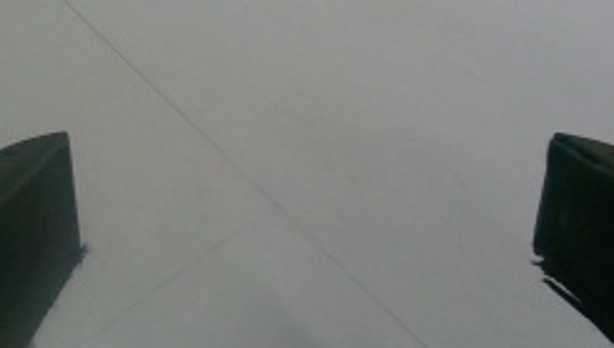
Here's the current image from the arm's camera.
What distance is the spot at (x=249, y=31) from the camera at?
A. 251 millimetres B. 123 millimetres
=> A. 251 millimetres
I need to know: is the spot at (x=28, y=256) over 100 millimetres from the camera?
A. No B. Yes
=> A. No
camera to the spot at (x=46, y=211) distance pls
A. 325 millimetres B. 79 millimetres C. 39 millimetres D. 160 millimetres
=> B. 79 millimetres
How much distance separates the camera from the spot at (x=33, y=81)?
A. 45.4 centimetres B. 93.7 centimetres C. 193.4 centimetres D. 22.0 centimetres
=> D. 22.0 centimetres
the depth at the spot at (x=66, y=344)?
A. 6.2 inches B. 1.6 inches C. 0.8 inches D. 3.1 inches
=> A. 6.2 inches
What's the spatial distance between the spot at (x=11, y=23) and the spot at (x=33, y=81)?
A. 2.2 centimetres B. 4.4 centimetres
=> B. 4.4 centimetres
